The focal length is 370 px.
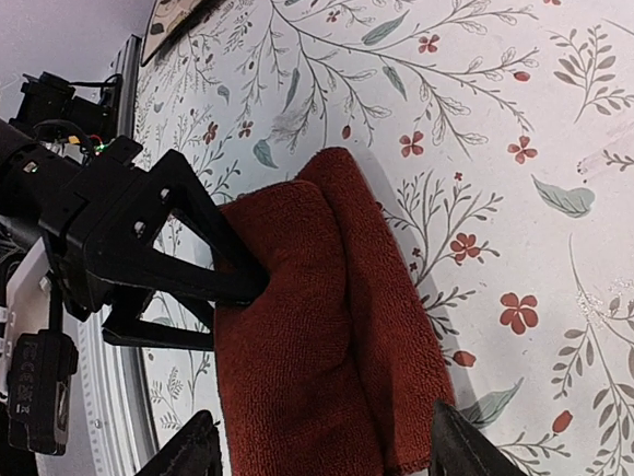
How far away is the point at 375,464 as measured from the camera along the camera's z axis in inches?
5.21

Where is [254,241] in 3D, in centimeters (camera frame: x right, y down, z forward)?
(-2.9, 0.2, 17.0)

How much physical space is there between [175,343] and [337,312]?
0.102 metres

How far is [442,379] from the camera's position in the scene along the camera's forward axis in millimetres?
135

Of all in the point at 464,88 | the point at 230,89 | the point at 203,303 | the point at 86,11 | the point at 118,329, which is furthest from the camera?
the point at 86,11

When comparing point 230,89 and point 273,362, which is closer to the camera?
point 273,362

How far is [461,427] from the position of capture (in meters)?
0.076

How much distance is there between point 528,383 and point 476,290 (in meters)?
0.044

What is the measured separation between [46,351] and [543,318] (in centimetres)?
20.0

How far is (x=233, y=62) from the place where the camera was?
29.3 centimetres

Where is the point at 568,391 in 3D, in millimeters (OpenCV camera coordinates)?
(95, 58, 110)

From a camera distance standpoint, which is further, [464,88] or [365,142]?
[365,142]

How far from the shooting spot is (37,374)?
11.3 centimetres

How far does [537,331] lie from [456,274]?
0.042 m

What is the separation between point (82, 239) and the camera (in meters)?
0.119

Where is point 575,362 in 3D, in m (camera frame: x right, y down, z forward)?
(0.097, 0.047, 0.111)

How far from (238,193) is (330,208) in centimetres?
9.2

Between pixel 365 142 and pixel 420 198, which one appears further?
pixel 365 142

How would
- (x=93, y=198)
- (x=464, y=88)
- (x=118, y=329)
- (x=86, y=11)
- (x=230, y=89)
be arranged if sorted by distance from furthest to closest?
(x=86, y=11), (x=230, y=89), (x=118, y=329), (x=464, y=88), (x=93, y=198)

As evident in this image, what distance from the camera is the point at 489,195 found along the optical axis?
0.147 metres

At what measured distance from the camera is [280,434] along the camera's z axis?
12.9 centimetres

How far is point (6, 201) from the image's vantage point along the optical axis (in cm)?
14.3

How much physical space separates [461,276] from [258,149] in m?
0.158
